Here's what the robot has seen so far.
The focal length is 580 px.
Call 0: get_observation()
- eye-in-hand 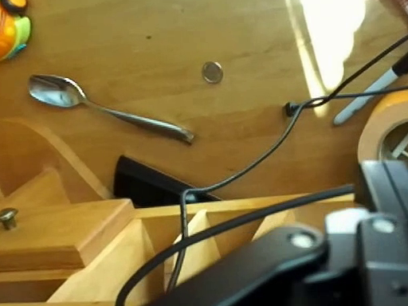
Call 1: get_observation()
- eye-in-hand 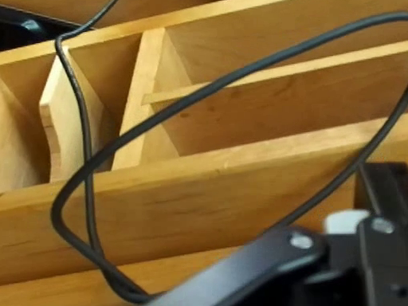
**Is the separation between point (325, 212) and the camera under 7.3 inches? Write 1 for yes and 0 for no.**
0

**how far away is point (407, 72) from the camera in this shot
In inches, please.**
Around 14.0 inches

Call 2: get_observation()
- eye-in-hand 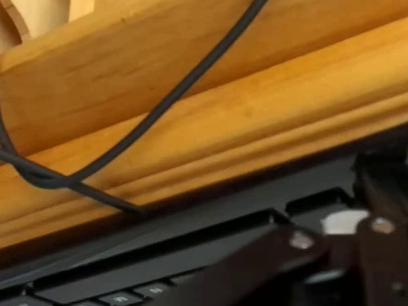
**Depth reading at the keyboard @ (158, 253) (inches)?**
Around 8.9 inches

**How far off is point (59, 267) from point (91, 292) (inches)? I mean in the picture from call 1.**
Around 1.4 inches

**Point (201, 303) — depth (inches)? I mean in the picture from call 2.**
Around 4.0 inches

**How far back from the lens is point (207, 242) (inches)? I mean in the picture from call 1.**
Around 10.4 inches

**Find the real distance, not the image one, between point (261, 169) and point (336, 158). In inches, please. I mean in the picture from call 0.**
Around 3.6 inches

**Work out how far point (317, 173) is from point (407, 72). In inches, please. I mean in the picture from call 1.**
Around 6.1 inches

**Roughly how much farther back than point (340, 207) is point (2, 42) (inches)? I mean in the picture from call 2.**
Around 11.0 inches

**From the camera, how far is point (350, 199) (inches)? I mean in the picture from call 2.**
Around 7.5 inches

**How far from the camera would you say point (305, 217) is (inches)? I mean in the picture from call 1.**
Around 9.7 inches

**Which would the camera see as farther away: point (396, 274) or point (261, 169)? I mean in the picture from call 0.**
Point (261, 169)

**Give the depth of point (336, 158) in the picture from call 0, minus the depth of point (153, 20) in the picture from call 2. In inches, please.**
16.1 inches

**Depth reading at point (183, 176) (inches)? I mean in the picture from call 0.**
Around 27.9 inches

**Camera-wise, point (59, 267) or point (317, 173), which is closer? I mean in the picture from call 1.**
Point (317, 173)

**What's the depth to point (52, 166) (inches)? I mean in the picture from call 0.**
Around 30.2 inches

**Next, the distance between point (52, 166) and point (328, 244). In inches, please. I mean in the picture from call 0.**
Around 26.7 inches

